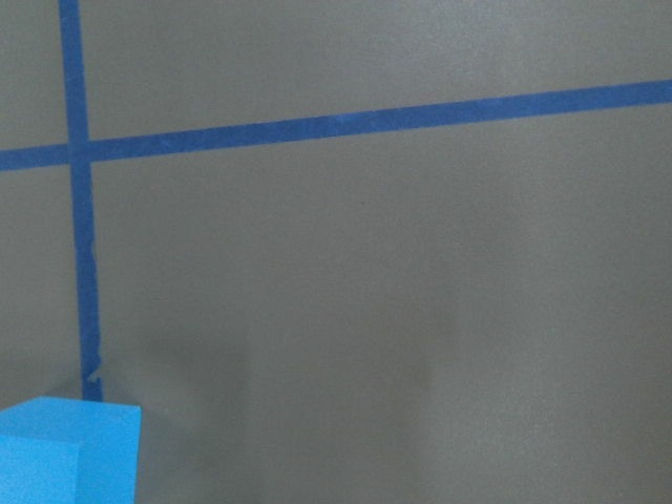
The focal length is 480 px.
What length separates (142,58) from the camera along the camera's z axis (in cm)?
22.8

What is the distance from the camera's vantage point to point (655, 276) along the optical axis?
208 mm

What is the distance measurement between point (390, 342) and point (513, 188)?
8.7cm

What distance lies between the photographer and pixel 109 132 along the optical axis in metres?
0.228

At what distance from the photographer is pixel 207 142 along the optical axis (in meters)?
0.224

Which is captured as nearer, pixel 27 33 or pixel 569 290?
pixel 569 290

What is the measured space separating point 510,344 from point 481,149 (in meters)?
0.087

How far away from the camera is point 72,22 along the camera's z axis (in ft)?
0.757

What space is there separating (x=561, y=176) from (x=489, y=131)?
0.037m

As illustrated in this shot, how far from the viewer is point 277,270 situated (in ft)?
0.721

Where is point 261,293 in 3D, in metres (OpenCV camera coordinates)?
(-0.034, 0.020, 0.220)

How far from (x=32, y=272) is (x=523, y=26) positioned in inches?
9.95

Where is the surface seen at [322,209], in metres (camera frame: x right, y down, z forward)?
(-0.006, -0.018, 0.219)

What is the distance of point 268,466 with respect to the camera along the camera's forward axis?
21.7cm

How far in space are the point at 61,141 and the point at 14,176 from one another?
1.13 inches

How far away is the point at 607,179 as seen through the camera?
21.1 cm

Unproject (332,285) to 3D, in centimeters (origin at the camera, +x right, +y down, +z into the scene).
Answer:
(-0.2, 1.6, 21.8)

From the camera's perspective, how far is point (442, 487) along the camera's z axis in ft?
0.694

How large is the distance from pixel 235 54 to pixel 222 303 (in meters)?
0.116

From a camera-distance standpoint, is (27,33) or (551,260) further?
(27,33)

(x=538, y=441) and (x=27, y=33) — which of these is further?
(x=27, y=33)
